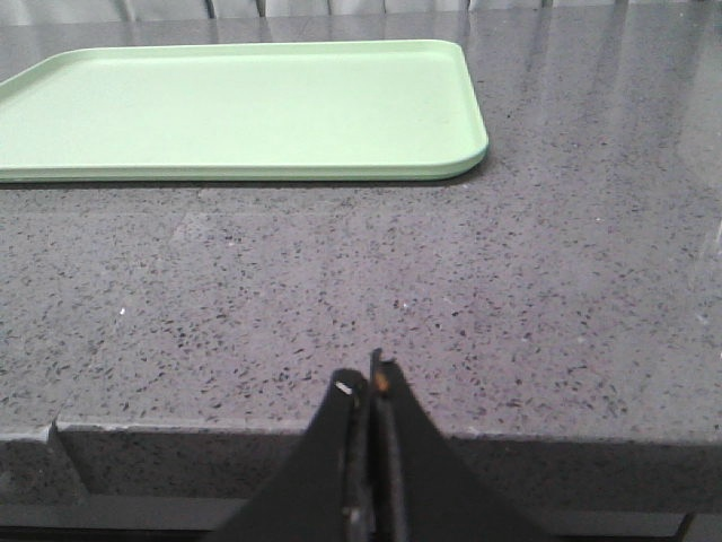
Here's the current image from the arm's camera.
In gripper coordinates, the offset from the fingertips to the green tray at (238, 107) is 3.7 inches left, 1.2 inches up and 12.7 inches forward.
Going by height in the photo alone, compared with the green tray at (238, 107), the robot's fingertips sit lower.
